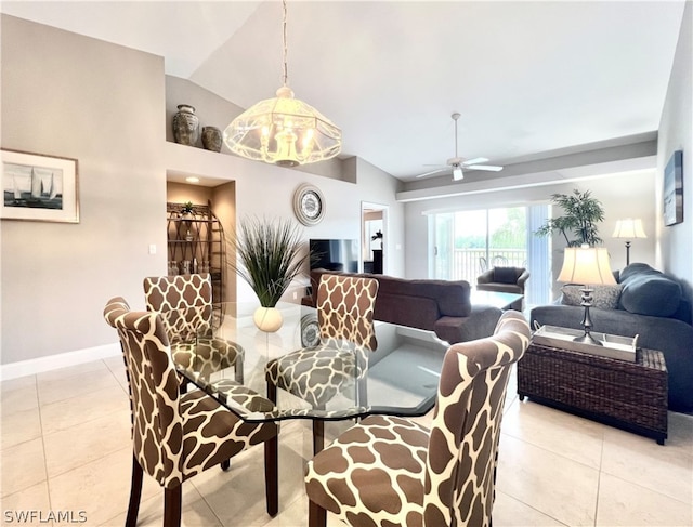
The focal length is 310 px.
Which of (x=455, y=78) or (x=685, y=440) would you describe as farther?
(x=455, y=78)

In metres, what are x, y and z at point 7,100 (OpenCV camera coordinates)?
(-3.12, -1.50, 2.85)

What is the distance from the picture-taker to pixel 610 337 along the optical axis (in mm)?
2309

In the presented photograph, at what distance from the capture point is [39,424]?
2.11 metres

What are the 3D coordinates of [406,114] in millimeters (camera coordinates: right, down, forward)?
(910, -2262, 4699)

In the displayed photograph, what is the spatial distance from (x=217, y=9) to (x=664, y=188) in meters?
5.23

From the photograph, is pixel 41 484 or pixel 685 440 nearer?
pixel 41 484

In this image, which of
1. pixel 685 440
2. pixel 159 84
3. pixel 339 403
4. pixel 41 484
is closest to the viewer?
pixel 339 403

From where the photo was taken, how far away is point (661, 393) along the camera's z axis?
184cm

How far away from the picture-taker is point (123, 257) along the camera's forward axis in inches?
140

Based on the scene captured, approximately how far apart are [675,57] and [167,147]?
549 cm

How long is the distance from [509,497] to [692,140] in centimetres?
267

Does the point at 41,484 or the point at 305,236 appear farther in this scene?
the point at 305,236

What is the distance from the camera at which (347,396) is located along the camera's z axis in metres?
1.40

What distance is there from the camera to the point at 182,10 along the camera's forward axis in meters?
3.21

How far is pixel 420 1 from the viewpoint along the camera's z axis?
296 cm

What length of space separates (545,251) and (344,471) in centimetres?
652

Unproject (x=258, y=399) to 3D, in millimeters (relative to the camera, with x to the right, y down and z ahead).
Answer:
(-380, 587, 1336)

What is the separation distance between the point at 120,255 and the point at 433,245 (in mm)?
6319

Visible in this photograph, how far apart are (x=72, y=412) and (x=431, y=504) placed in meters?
2.72

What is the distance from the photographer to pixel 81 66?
3.22m

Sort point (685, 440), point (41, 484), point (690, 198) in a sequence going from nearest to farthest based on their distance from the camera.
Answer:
point (41, 484) → point (685, 440) → point (690, 198)

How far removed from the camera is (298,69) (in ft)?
13.3
